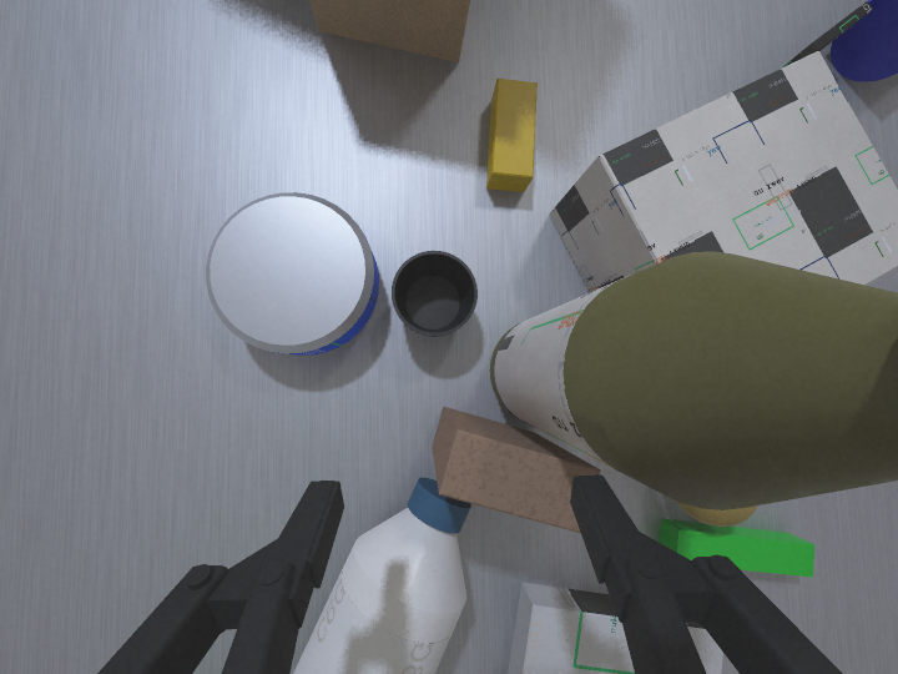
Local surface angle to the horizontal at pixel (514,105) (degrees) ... 0 deg
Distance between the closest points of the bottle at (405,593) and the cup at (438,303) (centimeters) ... 7.4 centimetres
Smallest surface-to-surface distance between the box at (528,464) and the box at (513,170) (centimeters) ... 13.8 centimetres
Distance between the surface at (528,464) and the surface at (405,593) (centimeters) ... 8.1 centimetres
